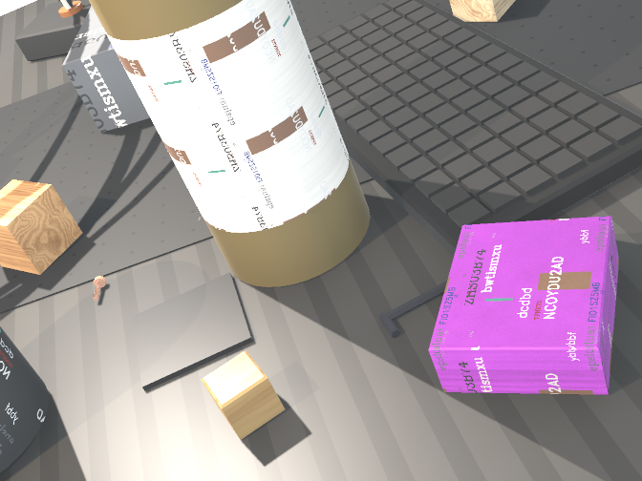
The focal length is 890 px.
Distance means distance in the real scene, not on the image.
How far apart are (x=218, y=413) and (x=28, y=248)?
20.9 cm

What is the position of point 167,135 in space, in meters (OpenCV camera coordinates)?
(-0.076, -0.052, 0.442)

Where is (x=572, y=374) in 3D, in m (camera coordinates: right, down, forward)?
(0.103, 0.055, 0.360)

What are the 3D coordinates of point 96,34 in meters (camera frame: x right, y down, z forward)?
(-0.175, -0.160, 0.700)

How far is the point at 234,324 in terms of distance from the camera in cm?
47.2

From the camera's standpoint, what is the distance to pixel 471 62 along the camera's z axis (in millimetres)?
572

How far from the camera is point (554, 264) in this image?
0.389 m

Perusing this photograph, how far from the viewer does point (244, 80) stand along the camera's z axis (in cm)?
41.3

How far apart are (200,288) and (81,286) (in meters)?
0.093

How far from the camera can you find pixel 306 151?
1.467 feet

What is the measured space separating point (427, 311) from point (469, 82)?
0.183 meters

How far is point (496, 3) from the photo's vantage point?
2.073ft

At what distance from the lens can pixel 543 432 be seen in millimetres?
360

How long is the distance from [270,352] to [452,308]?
0.107m

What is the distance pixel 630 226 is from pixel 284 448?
0.199 meters

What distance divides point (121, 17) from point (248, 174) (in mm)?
95

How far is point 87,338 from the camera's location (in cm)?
51.2

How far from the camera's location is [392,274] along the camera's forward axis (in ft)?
1.530
